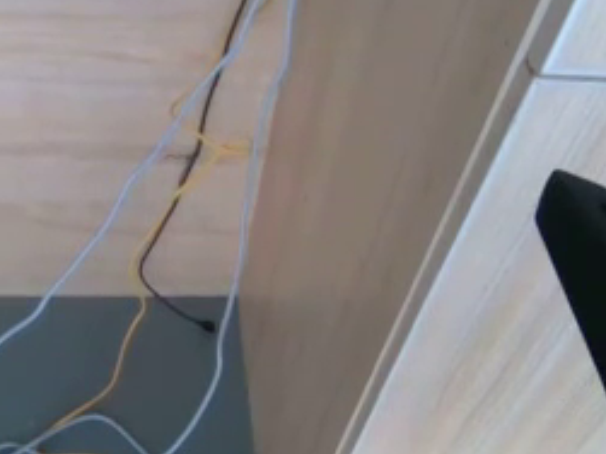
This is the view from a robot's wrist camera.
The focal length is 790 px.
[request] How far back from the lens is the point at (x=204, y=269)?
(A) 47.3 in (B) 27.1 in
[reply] (A)
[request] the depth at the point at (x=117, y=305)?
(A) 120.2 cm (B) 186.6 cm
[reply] (A)
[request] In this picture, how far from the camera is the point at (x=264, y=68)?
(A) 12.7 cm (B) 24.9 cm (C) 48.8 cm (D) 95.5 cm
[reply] (D)
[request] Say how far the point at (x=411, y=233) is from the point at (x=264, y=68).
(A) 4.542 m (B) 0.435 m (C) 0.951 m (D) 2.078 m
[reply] (B)
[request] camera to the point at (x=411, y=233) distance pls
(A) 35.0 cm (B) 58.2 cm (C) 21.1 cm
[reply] (B)
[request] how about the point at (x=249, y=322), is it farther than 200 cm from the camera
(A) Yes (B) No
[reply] (B)
